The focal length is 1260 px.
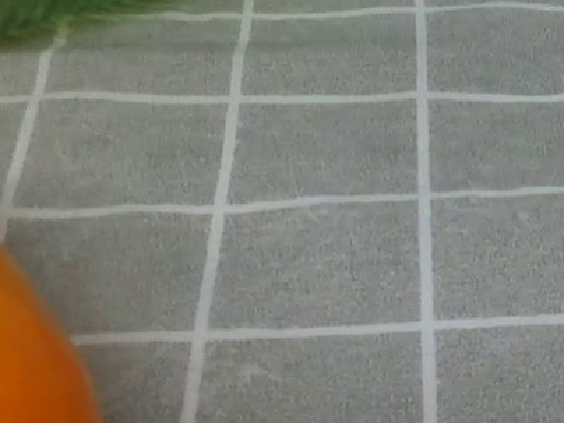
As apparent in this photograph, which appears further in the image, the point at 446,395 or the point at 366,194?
the point at 366,194

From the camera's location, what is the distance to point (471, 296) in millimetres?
283

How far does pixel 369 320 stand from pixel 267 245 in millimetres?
34

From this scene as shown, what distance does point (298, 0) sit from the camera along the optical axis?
0.374 metres

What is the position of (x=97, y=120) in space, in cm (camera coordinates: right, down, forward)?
(-4.6, -2.3, 33.8)

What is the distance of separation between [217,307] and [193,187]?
0.041 metres

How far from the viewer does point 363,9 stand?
368 millimetres

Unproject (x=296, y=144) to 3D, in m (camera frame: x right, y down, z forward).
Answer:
(0.004, -0.017, 0.326)

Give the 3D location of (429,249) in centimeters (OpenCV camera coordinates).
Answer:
(3.4, 0.9, 29.4)

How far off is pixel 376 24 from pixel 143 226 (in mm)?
98

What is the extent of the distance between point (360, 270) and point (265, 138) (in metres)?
0.053

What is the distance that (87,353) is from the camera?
11.03 inches

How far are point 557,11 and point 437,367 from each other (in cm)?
14.0

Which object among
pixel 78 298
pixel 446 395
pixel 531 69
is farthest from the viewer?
pixel 531 69

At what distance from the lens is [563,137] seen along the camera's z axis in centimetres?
32.0

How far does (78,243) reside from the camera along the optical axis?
30.5 cm

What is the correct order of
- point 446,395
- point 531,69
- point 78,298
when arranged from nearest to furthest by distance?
point 446,395 → point 78,298 → point 531,69

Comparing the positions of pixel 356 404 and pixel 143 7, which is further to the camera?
pixel 143 7

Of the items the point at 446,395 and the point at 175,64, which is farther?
the point at 175,64

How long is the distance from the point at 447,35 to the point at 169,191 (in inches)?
3.71

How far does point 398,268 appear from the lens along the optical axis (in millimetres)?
291

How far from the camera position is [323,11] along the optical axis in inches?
14.54

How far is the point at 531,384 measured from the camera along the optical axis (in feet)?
0.862
